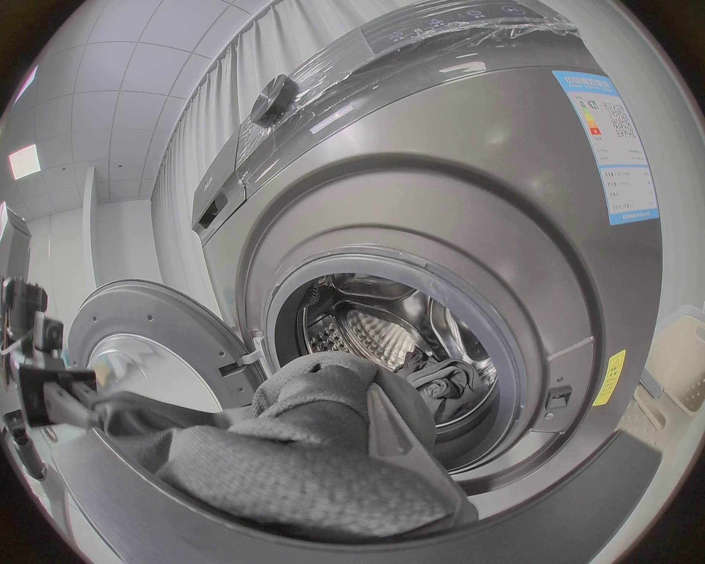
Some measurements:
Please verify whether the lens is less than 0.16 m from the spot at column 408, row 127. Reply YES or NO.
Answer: YES
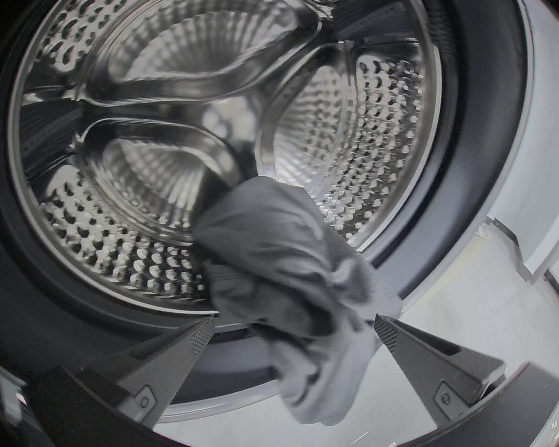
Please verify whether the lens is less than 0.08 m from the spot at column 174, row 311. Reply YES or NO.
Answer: NO
